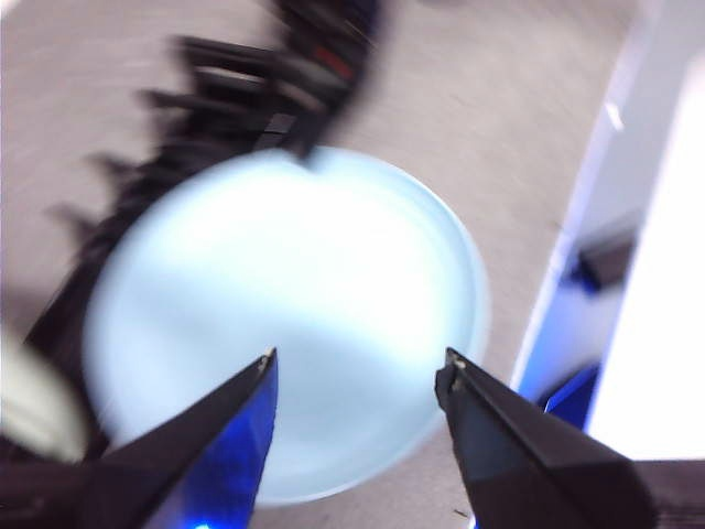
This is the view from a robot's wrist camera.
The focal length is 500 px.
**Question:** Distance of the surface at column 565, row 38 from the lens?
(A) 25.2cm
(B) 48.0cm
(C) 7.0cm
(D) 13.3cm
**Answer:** B

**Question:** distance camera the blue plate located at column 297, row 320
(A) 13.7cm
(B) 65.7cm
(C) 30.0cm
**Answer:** C

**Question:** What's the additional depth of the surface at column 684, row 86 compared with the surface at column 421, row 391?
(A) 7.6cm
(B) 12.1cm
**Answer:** B

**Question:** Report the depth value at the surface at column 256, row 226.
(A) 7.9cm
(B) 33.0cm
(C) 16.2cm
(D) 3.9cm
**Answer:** B

